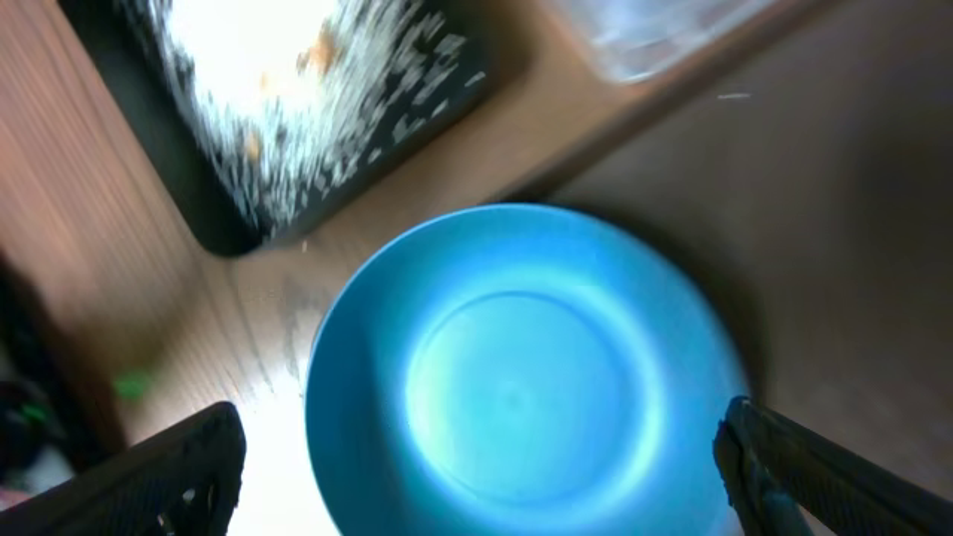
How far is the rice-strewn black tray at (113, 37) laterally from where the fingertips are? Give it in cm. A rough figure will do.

Left 23 cm.

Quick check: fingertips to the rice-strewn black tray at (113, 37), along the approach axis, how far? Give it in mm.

271 mm.

